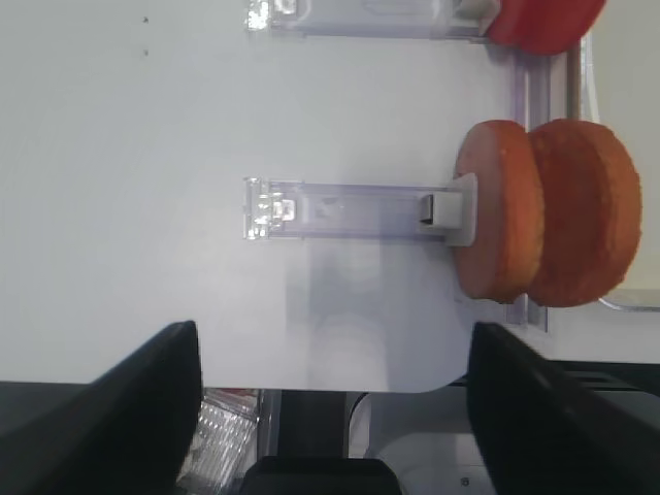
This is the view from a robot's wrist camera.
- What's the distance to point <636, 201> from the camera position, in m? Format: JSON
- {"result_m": 0.226}
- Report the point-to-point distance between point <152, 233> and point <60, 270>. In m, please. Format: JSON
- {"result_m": 0.060}
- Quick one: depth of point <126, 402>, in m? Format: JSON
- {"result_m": 0.082}
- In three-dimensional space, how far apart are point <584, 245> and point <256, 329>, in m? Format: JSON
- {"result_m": 0.191}
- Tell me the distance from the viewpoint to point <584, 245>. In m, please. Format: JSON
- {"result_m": 0.241}
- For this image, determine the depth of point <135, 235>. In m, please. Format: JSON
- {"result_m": 0.314}
